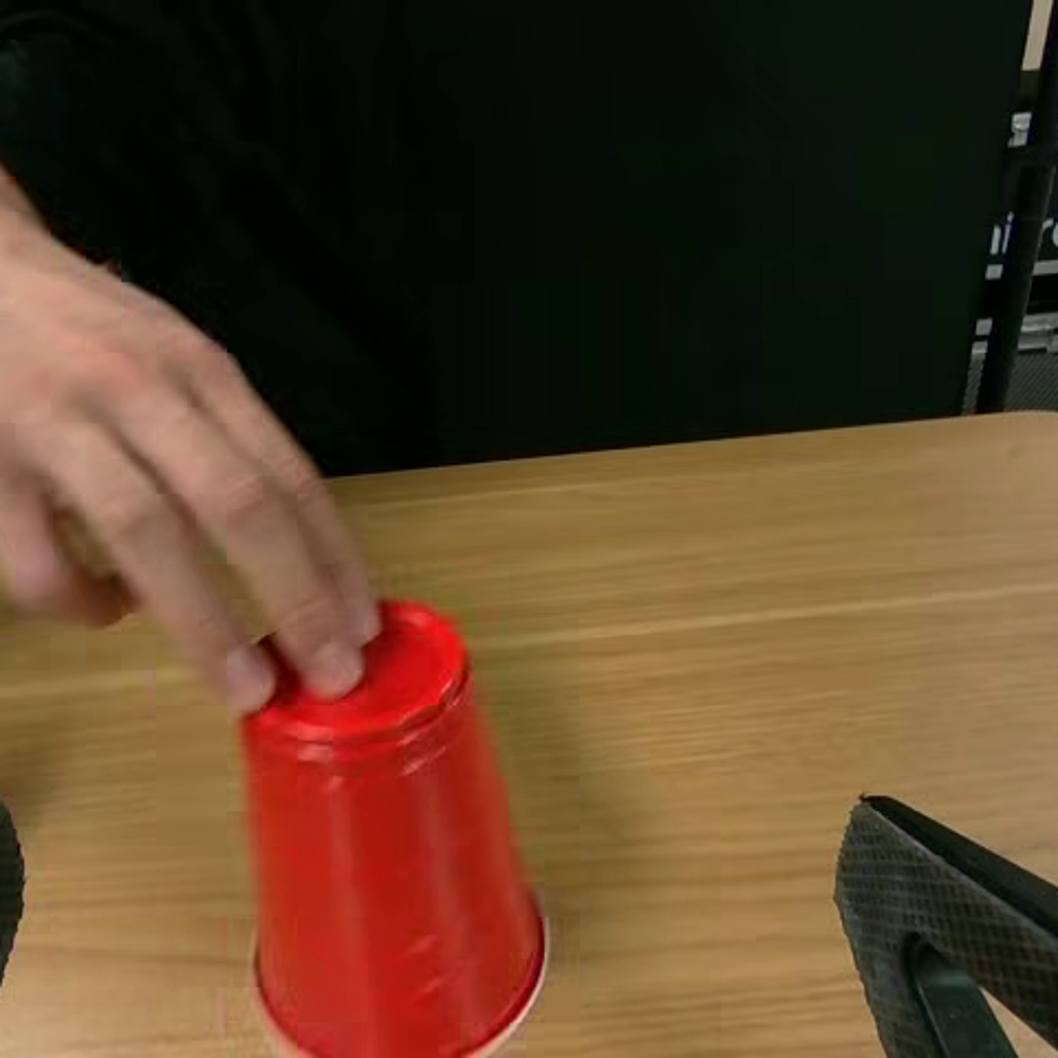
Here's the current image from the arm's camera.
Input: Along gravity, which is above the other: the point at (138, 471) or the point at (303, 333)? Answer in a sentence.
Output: It's the point at (138, 471).
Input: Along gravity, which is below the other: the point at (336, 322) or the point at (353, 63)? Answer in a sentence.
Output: The point at (336, 322) is lower.
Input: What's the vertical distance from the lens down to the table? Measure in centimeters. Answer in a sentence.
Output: The camera is at 24.7 cm.
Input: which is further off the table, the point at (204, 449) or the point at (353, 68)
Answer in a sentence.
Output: The point at (353, 68) is higher.
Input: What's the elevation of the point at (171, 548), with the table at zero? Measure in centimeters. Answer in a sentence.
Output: Its height is 15.6 cm.
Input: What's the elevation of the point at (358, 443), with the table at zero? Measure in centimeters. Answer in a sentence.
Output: Its height is 0.0 cm.
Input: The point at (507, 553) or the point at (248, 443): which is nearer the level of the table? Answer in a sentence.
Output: The point at (507, 553) is lower.
